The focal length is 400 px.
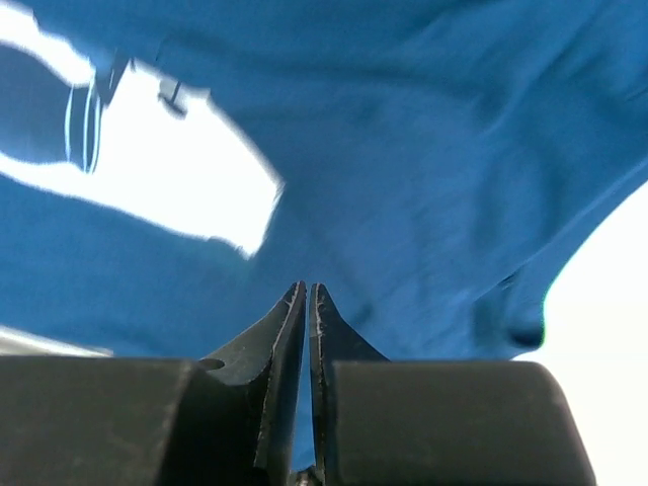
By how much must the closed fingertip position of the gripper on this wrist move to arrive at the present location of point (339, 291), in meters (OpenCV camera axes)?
(0.015, 0.007, 0.073)

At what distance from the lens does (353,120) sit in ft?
0.57

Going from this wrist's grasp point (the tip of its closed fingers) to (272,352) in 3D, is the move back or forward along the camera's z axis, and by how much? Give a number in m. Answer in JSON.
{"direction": "back", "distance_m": 0.065}

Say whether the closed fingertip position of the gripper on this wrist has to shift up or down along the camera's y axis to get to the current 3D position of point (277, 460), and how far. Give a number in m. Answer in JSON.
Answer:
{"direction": "down", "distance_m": 0.021}

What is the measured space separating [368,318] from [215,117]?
0.13 meters

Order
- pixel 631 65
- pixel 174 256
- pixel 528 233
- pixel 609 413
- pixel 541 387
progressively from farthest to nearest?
pixel 609 413 → pixel 174 256 → pixel 528 233 → pixel 631 65 → pixel 541 387

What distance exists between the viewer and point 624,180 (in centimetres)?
15.3

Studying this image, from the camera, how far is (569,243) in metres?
0.20

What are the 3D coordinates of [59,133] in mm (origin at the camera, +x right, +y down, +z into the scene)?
(-127, -56, 188)

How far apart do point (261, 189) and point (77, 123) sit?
91 millimetres

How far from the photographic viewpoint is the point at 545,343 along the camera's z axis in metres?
0.24

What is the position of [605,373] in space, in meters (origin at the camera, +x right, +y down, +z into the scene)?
(0.184, 0.081, 0.255)

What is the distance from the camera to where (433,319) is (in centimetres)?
22.0

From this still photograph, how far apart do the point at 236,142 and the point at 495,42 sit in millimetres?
116

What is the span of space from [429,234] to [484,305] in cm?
5.6

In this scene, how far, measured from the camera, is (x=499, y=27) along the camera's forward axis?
144mm

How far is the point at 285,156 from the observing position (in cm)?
18.5

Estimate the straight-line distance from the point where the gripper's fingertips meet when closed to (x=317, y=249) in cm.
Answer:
6.5

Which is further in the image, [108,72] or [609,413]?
[609,413]

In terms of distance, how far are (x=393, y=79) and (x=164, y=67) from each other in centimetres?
9.7

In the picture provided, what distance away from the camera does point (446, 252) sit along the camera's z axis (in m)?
0.20

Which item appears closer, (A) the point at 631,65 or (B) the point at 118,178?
(A) the point at 631,65

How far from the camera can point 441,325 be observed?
22.1 centimetres

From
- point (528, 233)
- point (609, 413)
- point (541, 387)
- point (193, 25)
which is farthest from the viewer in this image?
point (609, 413)

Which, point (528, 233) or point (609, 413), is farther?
point (609, 413)

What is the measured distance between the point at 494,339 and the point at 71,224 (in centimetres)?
24.5

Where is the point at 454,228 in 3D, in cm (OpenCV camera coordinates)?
(6.4, -1.0, 19.4)
